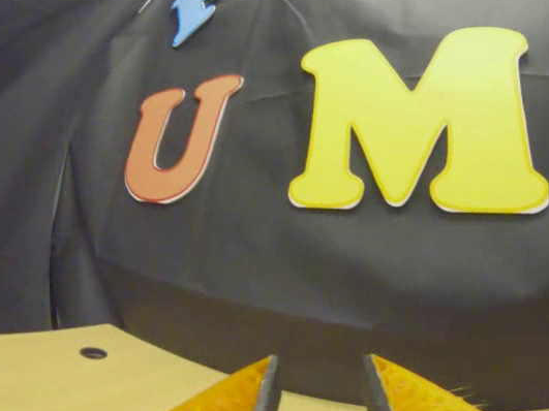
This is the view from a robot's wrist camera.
**Question:** closer one? the surface at column 209, row 57 / the surface at column 502, row 162
Reply in plain English.
**Answer:** Looking at the surface at column 209, row 57 and the surface at column 502, row 162, the camera sits closer to the surface at column 502, row 162.

**Question:** From the camera, how far is the surface at column 287, row 96? In millimeters, please. Reply in plain English.
**Answer:** The surface at column 287, row 96 lies at roughly 552 millimetres from the camera.

**Question:** Please report the distance between the lens and the surface at column 307, row 318. In millimeters, please. Reply in plain English.
**Answer:** The z-distance from the camera to the surface at column 307, row 318 is 455 millimetres.

**Question:** Depth comparison between the surface at column 276, row 285 and the surface at column 488, row 386: which is farther? Reply in plain English.
**Answer:** In this photo, of the surface at column 276, row 285 and the surface at column 488, row 386, the more distant one is the surface at column 276, row 285.

**Question:** Depth to the surface at column 321, row 160, please. In millimeters, please. Reply in plain English.
**Answer:** The distance from the camera to the surface at column 321, row 160 comes out to 489 millimetres.

